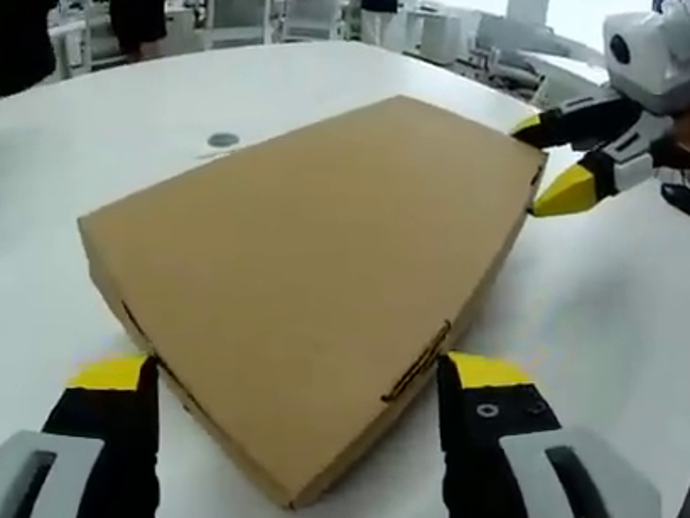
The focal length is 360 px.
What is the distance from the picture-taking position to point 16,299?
18.7cm

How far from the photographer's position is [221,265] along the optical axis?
0.13 meters

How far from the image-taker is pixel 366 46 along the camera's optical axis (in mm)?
959

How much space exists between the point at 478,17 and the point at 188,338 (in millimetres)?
5181

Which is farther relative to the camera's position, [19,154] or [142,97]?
[142,97]

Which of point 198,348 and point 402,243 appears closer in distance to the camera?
point 198,348

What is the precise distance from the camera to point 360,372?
4.21 inches

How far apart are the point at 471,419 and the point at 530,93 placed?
3873mm

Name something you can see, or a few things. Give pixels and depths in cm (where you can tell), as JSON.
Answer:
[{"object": "closed brown cardboard shoe box", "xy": [306, 248], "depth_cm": 14.0}, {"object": "round cable port", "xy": [225, 140]}]

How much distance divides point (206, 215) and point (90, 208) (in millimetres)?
227

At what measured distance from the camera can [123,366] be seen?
91mm

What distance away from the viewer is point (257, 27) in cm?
210.1

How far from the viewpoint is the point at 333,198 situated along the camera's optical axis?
165 mm

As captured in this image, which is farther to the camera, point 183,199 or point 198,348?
point 183,199

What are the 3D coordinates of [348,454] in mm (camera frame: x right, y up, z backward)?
(3, -61, -98)

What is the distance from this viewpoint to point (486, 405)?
8.4 cm

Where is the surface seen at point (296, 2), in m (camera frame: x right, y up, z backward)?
(-0.370, 2.193, -2.479)

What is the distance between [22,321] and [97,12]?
2930 millimetres
